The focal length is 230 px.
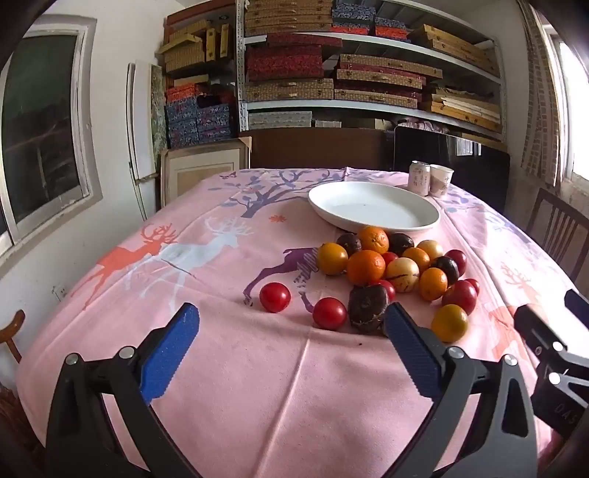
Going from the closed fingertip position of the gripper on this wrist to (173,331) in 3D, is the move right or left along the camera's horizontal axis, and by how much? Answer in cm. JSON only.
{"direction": "left", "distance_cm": 4.9}

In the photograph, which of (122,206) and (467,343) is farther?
(122,206)

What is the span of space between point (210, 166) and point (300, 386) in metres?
1.424

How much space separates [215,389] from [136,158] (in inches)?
59.60

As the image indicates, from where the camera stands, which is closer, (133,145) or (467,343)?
(467,343)

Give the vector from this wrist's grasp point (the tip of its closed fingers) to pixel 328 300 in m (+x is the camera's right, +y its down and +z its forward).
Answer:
(0.033, 0.017, 0.065)

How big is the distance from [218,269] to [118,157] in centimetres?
129.7

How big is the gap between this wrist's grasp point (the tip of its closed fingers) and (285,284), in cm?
13.0

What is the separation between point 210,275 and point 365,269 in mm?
192

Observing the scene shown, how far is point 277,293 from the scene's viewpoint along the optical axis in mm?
214

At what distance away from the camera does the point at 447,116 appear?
101.9 centimetres

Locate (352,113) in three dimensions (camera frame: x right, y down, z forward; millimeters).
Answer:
(391, -821, 1239)

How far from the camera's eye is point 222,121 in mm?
1324

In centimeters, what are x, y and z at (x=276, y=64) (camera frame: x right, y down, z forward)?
(-8.3, -100.2, 98.9)

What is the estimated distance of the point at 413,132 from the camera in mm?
1051

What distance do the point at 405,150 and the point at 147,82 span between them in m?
1.735

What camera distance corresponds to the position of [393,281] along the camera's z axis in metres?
0.223

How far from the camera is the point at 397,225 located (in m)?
0.359

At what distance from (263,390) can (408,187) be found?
1.988ft

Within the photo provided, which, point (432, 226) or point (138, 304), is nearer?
point (138, 304)

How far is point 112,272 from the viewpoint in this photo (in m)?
0.274

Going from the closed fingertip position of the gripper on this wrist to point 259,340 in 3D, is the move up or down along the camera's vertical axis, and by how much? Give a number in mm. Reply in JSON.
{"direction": "down", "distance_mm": 53}

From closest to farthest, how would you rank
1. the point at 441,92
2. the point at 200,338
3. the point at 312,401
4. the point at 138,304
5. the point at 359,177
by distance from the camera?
1. the point at 312,401
2. the point at 200,338
3. the point at 138,304
4. the point at 359,177
5. the point at 441,92

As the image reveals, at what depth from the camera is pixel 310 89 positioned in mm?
1110

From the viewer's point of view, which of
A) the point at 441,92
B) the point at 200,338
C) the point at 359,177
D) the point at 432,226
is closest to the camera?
the point at 200,338

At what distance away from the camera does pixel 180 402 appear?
127mm

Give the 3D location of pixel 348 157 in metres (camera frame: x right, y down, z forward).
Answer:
(0.339, -0.507, 1.253)
